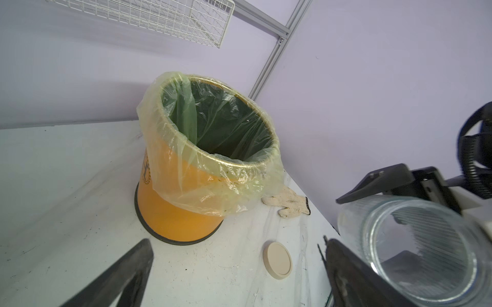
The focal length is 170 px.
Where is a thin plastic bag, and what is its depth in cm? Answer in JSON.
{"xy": [211, 138], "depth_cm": 46.0}
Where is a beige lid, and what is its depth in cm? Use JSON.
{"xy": [277, 260], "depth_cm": 45.7}
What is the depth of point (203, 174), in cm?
22.4
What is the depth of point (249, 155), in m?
0.394
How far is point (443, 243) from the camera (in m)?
0.167
